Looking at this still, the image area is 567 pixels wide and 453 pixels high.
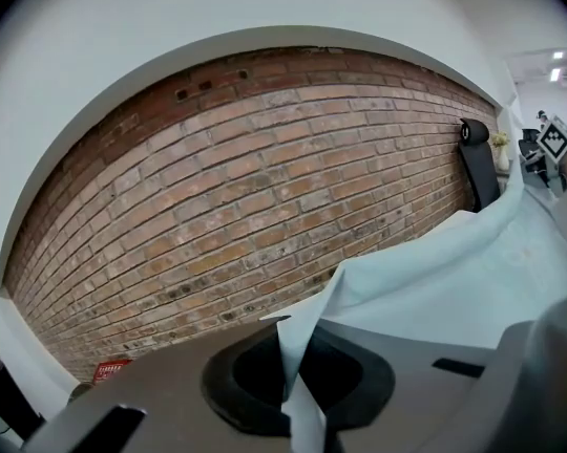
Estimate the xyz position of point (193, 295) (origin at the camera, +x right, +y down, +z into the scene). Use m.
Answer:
(-0.326, 0.242, 0.499)

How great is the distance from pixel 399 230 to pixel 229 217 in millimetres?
725

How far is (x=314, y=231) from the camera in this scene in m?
0.544

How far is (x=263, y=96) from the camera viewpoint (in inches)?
16.45

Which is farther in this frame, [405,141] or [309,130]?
[405,141]

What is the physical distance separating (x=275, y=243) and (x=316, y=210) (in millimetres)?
180

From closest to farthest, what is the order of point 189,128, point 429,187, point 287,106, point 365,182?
point 189,128, point 287,106, point 365,182, point 429,187

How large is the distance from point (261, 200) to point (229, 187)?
0.105 meters

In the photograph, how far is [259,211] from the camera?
492 mm

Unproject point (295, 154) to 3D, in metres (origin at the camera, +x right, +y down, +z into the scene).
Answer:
(0.036, -0.226, 0.477)

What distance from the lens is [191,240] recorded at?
0.463 m

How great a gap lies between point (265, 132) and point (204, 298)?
1.943 feet

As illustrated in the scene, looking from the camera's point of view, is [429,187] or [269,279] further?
[429,187]

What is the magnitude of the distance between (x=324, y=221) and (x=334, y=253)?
134mm

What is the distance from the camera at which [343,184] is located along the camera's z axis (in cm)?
53.0

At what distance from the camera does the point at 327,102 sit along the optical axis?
457 millimetres

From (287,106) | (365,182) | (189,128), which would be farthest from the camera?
(365,182)

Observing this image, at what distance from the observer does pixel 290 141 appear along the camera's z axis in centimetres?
46.5

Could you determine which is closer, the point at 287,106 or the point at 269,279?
the point at 287,106

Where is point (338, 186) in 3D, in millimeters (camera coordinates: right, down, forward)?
(190, -143, 528)

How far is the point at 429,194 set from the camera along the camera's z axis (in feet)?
2.108

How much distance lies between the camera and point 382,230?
61.3 centimetres

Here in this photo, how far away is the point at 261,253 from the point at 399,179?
64.6 centimetres
